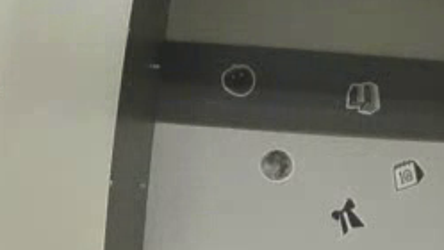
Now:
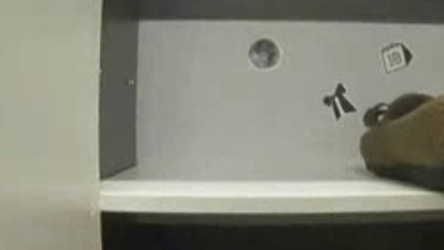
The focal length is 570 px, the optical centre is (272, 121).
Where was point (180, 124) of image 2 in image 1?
[187, 232]
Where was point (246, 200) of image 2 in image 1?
out of view
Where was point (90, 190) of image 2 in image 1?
out of view
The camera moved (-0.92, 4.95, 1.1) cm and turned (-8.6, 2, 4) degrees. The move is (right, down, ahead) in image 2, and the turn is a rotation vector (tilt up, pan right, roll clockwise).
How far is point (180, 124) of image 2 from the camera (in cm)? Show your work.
Match in image 1: (187, 232)
Lens distortion: too large to triangulate
Depth by eye: about 73.0 cm
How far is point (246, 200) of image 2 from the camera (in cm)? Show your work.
Match in image 1: out of view, so can't triangulate
Depth by eye: about 43.6 cm
